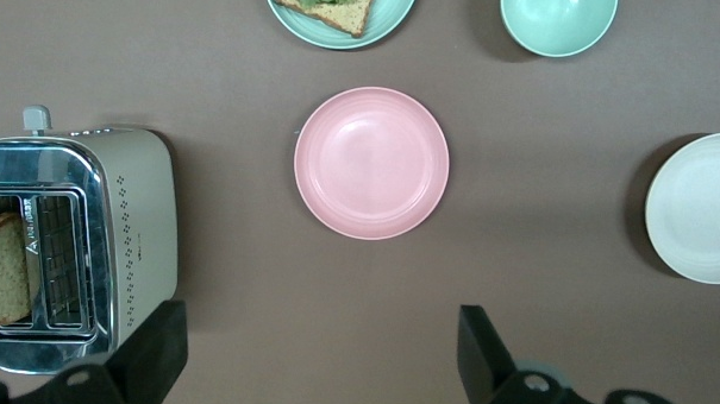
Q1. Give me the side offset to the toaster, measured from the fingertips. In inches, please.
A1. 11.4 to the left

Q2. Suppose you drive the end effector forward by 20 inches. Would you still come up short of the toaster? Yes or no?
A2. No

